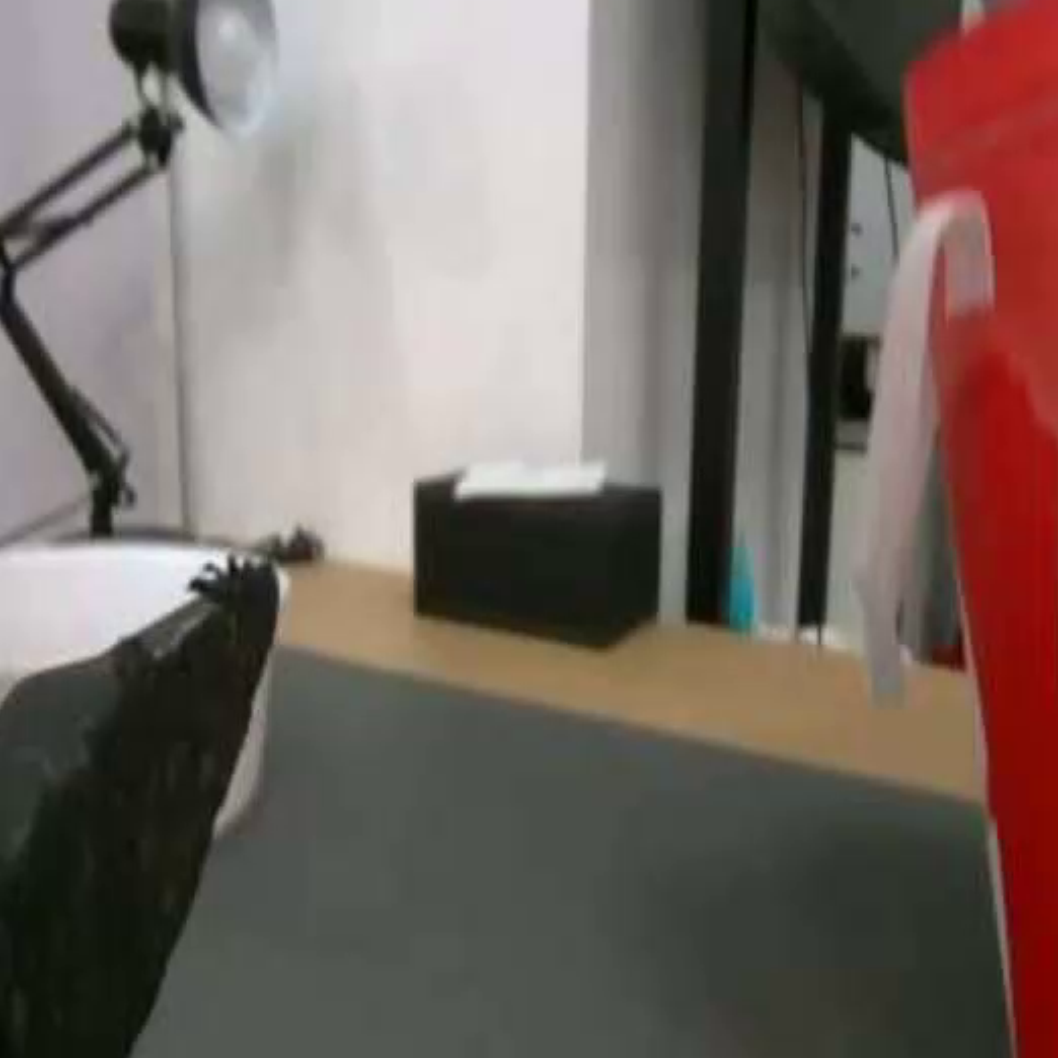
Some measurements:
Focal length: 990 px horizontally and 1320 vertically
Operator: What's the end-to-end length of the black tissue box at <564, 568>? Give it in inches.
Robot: 9.0 inches.
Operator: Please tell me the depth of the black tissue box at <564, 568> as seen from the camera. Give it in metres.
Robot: 0.861 metres.
